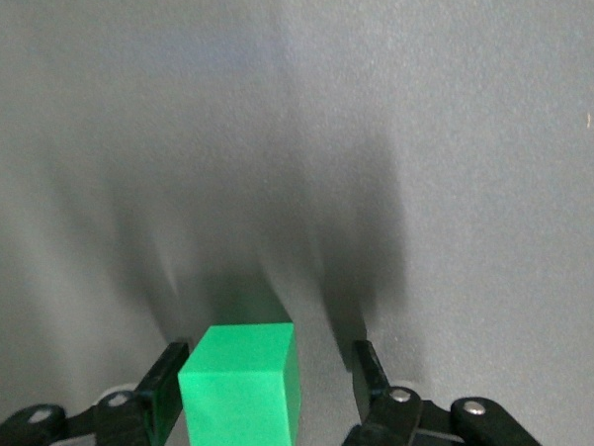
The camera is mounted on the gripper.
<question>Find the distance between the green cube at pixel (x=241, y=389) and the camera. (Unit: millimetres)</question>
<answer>Approximately 118 mm.</answer>
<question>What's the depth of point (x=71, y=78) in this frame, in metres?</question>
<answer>I'd estimate 0.139 m.</answer>
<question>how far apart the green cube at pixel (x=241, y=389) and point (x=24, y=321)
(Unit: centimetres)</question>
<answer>They're about 10.5 cm apart.</answer>
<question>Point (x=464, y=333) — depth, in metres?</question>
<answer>That's 0.146 m.</answer>
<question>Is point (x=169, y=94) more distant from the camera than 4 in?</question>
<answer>Yes.</answer>
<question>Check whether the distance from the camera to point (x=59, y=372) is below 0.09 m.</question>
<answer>No.</answer>
